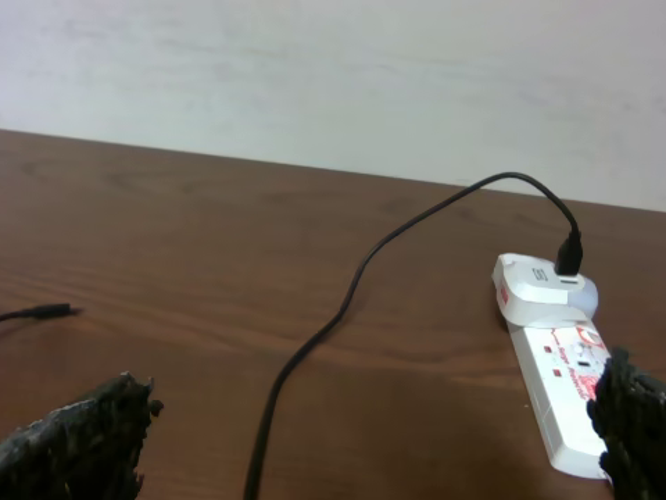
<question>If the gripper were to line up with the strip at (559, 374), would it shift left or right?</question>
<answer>right</answer>
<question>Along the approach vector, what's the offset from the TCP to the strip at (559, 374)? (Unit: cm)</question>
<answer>16.5</answer>
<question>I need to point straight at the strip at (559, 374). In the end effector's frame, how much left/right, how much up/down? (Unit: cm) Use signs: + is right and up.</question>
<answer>[13.3, -12.8]</answer>
